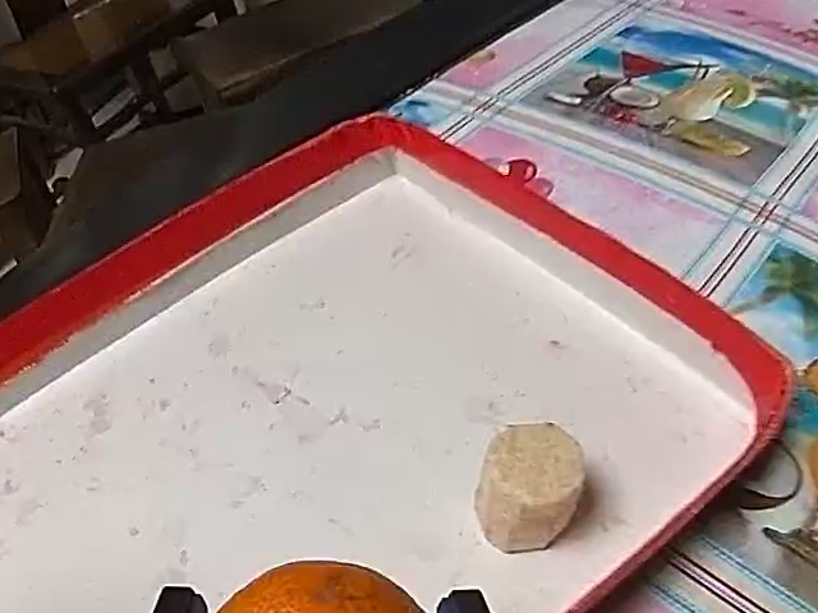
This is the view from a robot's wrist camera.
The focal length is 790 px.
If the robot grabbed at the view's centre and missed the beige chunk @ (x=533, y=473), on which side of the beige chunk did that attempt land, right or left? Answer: left
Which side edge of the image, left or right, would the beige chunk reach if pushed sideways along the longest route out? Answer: left
